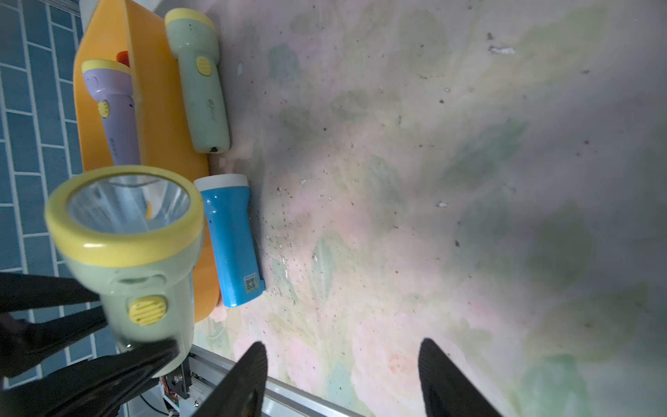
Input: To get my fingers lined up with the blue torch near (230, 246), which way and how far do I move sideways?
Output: left by 9.9 cm
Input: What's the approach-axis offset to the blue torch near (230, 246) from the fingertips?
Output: ~12.0 cm
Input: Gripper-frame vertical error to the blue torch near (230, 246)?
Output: down by 3.3 cm
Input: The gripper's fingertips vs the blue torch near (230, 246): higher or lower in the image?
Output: lower
